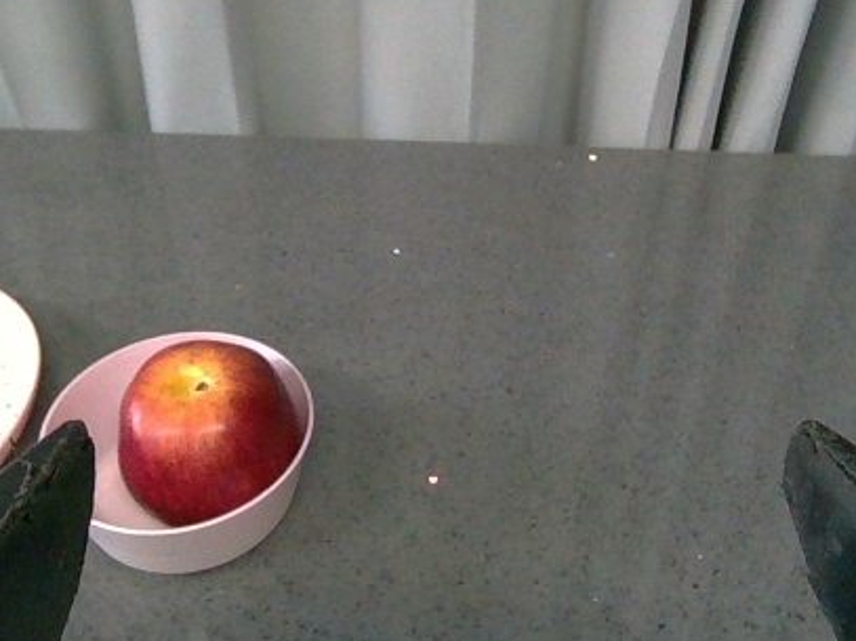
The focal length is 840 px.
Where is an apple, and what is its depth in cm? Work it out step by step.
Pixel: (209, 425)
Edge pixels: (120, 468), (282, 387)
Apparent size = √((282 - 120)² + (468 - 387)²) = 181 px
Real size ≈ 7.7 cm
Depth = focal length × real size / apparent size = 840 × 7.7 / 181 = 35.7 cm
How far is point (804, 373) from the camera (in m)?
0.47
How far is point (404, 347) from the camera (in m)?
0.48
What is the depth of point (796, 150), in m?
0.69
